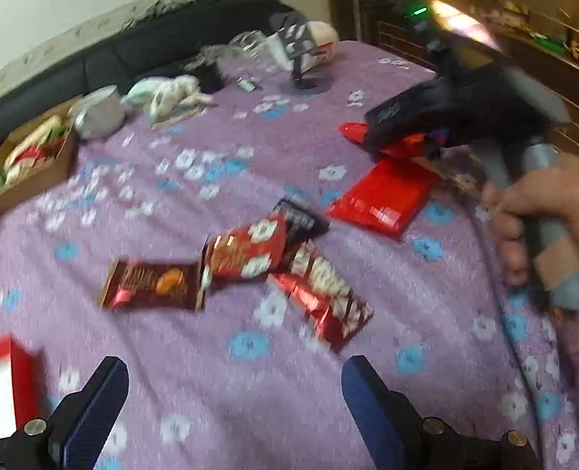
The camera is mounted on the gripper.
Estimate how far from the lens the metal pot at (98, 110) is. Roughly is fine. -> 41 centimetres
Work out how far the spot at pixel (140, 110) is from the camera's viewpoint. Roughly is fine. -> 49 centimetres
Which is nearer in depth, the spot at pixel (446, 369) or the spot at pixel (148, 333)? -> The spot at pixel (446, 369)
